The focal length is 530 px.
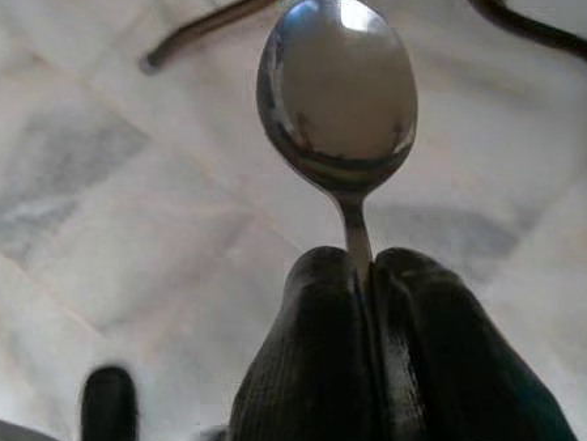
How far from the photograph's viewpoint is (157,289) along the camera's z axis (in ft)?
2.208

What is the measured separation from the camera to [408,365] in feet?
0.219

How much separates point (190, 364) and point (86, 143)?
341 millimetres

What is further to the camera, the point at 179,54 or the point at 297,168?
the point at 179,54

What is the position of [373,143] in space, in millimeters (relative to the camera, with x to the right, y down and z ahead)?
(18, -18, 120)

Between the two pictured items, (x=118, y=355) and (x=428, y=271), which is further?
(x=118, y=355)

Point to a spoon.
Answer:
(339, 80)

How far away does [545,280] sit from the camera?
0.638 metres

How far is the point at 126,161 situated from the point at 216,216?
0.502 ft

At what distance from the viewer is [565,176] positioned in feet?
2.190

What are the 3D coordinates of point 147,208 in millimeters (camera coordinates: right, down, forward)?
(-197, -16, 698)

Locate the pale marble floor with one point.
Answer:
[37,185]

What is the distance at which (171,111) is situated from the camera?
73.0 cm

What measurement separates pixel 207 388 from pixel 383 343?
1.999ft

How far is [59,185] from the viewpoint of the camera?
2.360 ft

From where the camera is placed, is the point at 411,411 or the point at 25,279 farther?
the point at 25,279

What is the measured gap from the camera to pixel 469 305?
7.2 cm

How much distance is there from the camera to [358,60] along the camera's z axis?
4.81 inches

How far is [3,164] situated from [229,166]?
0.331 m
